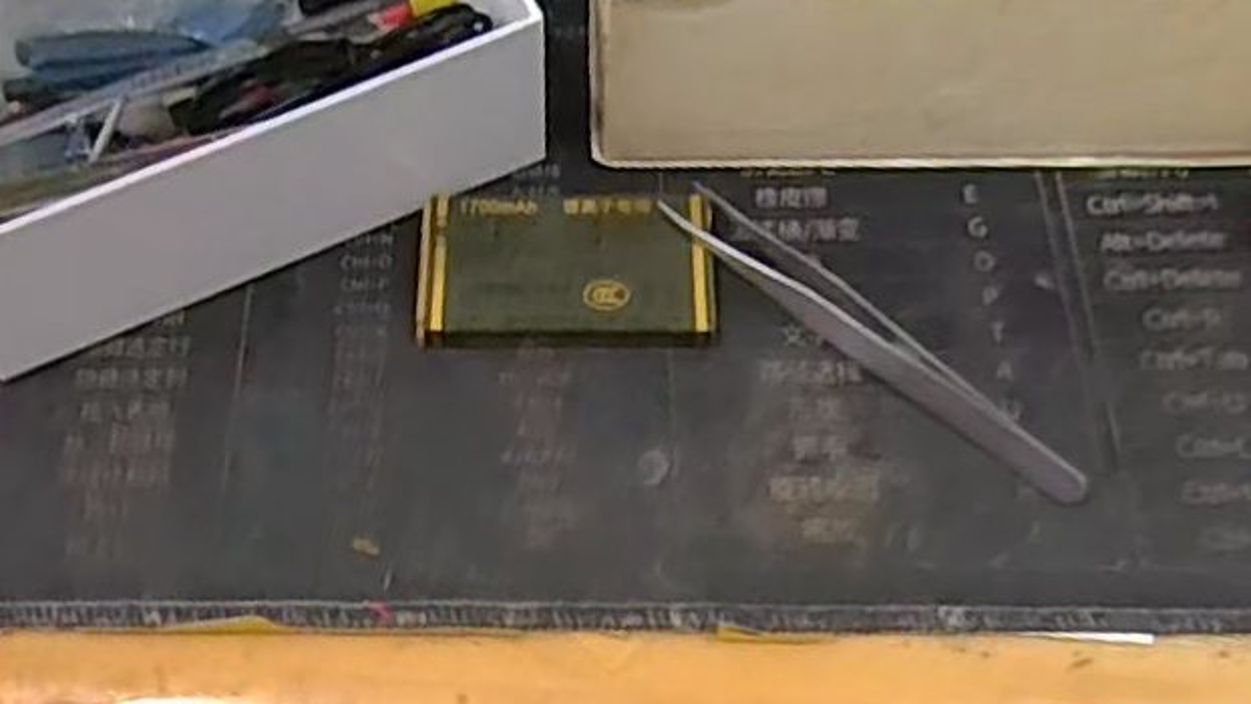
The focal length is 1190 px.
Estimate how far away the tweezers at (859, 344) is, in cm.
31.0
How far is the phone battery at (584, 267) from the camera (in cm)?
32.4
